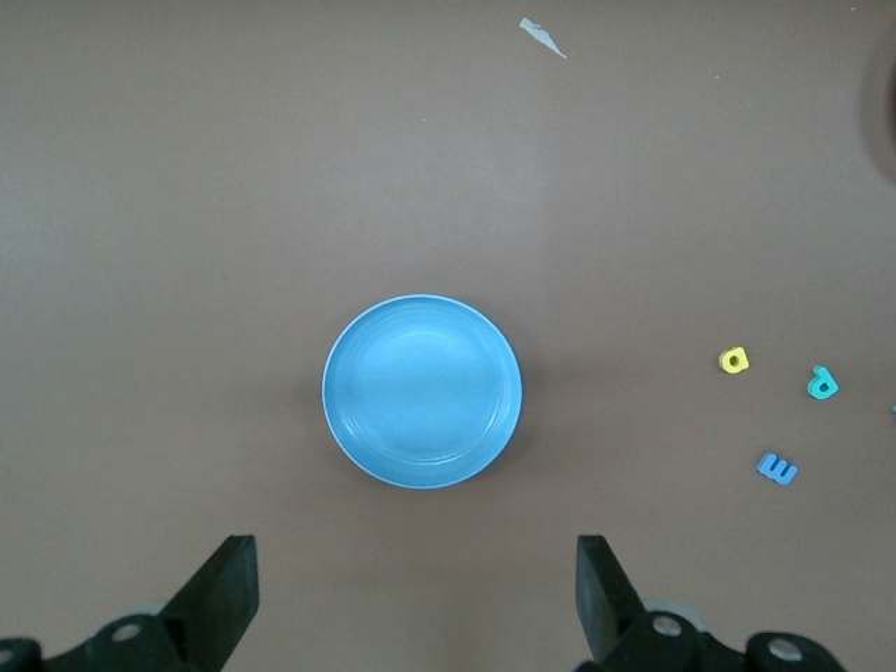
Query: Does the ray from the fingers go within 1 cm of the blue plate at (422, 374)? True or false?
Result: false
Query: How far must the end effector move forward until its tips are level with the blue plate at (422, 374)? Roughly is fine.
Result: 0.39 m
